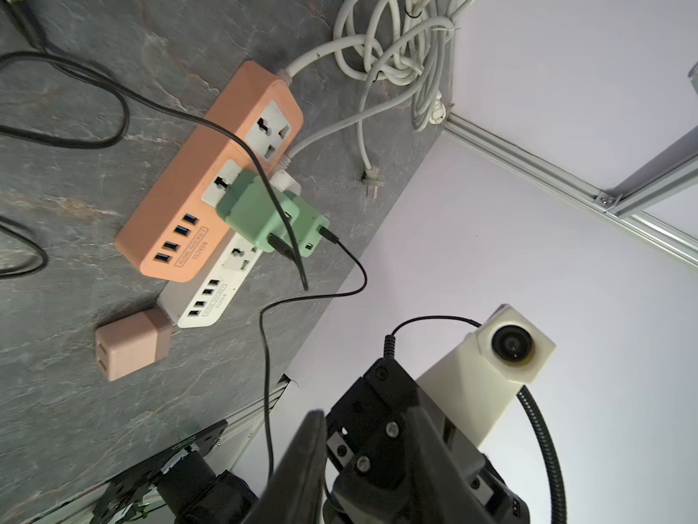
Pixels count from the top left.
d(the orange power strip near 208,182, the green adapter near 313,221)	9 cm.
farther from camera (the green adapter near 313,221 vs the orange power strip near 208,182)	The green adapter.
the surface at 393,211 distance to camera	73 cm.
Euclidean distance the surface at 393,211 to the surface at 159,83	60 cm.
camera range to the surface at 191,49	18 cm.
